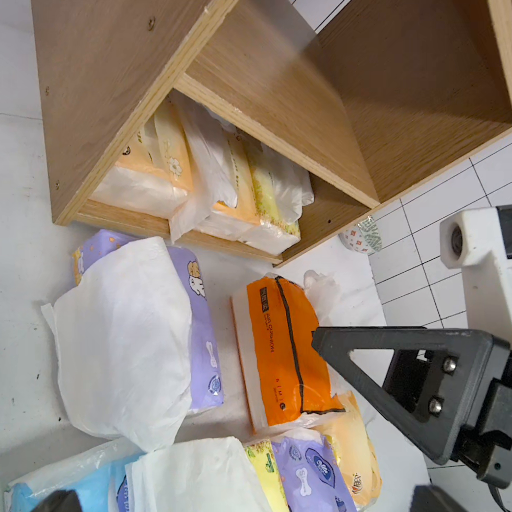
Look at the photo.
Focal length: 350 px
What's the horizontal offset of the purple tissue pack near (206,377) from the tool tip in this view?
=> Left by 20 millimetres
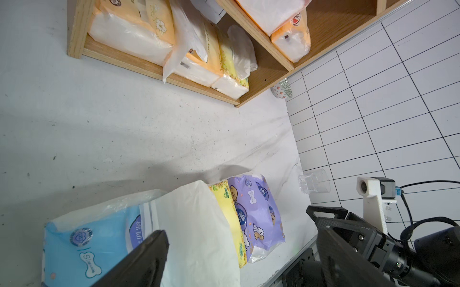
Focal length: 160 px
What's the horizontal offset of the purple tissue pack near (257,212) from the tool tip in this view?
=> Right by 38 millimetres
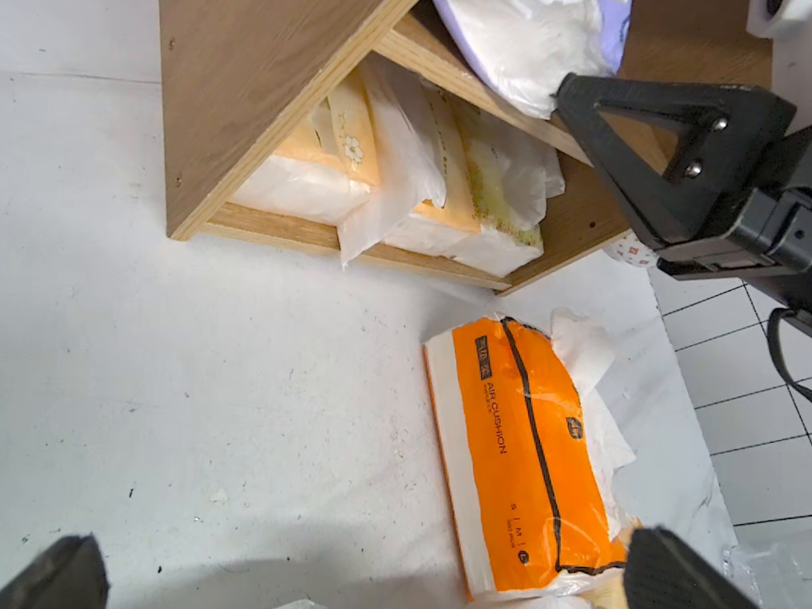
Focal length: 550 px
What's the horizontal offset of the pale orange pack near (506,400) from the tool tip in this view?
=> Right by 103 millimetres
